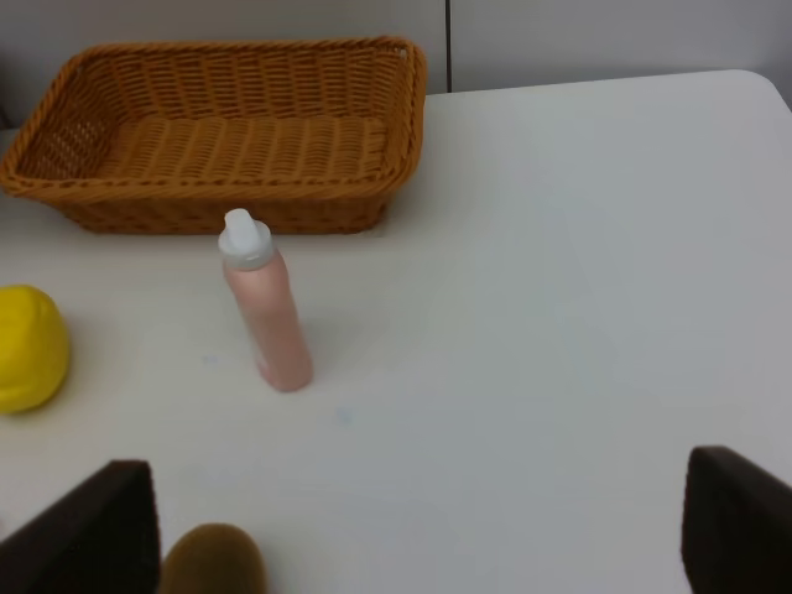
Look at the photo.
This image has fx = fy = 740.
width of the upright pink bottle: 1.2 inches
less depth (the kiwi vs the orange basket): the kiwi
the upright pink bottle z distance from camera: 15.9 inches
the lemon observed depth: 17.2 inches
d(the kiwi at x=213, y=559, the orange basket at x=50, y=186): 12.2 inches
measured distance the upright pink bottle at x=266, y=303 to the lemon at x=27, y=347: 5.9 inches
